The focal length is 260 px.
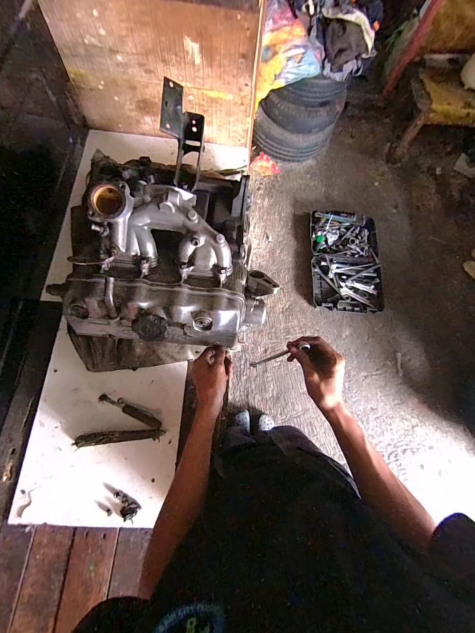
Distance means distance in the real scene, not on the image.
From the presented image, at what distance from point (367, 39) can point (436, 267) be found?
4.063 feet

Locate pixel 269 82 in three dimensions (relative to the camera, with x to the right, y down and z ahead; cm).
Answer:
(16.0, -118.0, 131.7)

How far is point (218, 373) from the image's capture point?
47.3 centimetres

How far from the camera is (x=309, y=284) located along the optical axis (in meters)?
1.503

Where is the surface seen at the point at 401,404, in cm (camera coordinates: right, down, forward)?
(85.4, 45.8, 137.3)

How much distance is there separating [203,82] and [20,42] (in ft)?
1.389

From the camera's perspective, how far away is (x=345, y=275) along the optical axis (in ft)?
4.910

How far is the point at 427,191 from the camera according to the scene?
180.4cm

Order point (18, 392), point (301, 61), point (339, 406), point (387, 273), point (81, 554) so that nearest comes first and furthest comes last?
1. point (339, 406)
2. point (81, 554)
3. point (18, 392)
4. point (301, 61)
5. point (387, 273)

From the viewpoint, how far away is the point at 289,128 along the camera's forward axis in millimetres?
1566

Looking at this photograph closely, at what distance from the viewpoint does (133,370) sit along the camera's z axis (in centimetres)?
69.4

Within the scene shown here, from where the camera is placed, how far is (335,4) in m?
1.151

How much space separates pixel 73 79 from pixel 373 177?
1709mm

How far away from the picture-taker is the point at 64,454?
25.35 inches

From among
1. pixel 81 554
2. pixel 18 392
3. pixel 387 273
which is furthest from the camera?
pixel 387 273

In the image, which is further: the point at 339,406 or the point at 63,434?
the point at 63,434

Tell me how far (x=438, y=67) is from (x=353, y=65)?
765 millimetres

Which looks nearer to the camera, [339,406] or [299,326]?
[339,406]

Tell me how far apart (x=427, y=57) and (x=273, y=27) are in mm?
1049

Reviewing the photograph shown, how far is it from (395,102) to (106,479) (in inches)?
98.61

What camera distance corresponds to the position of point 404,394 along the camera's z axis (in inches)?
54.59

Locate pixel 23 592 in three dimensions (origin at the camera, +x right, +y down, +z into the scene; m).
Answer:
(-0.456, 0.588, 0.573)
